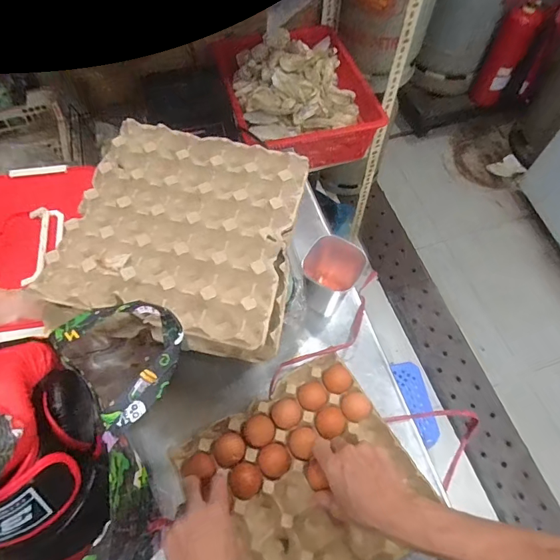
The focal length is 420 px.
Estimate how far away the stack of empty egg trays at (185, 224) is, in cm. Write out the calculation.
Opposite edges: (30, 285), (281, 328)
Actual span: about 34.5 cm
Apparent span = sqrt((281 - 30)^2 + (328 - 285)^2) = 255 px
Distance from the camera = focal length * actual span / apparent span = 420 * 34.5 / 255 = 56.8 cm
